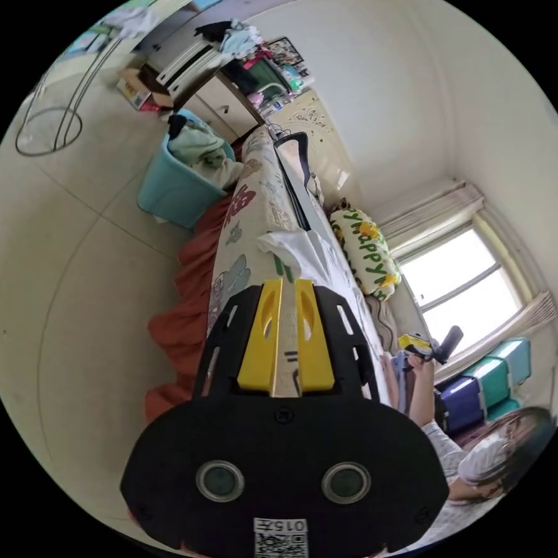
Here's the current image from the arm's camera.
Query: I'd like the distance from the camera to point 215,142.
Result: about 554 mm
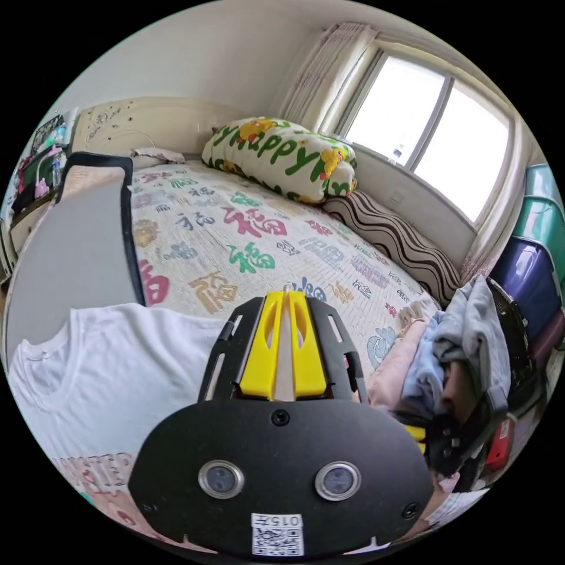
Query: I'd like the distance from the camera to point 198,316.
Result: about 242 mm
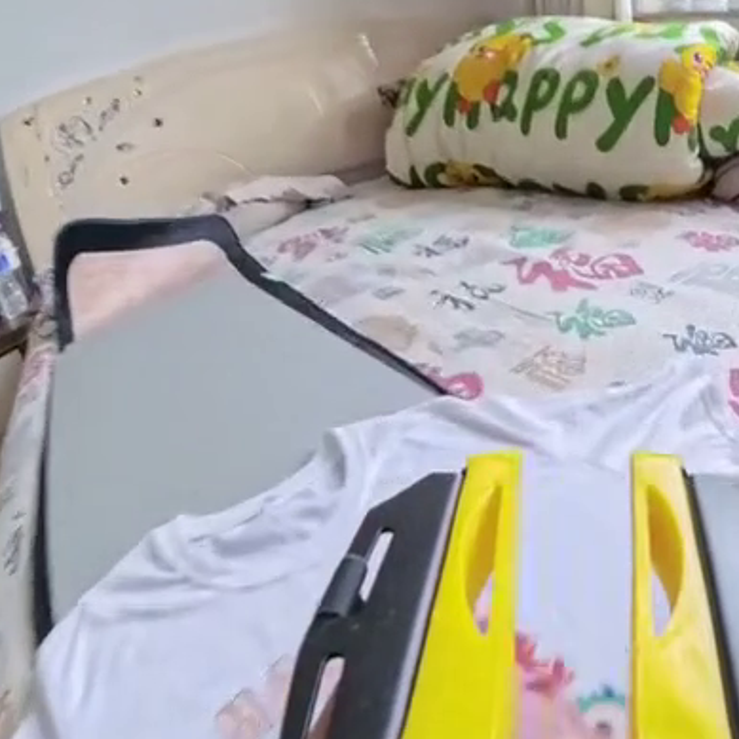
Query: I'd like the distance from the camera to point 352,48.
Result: about 1989 mm
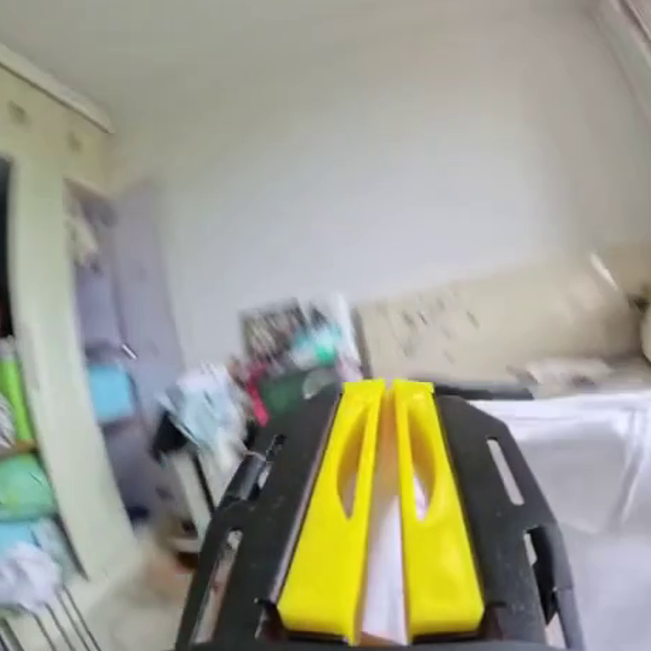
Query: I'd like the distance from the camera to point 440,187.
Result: about 2074 mm
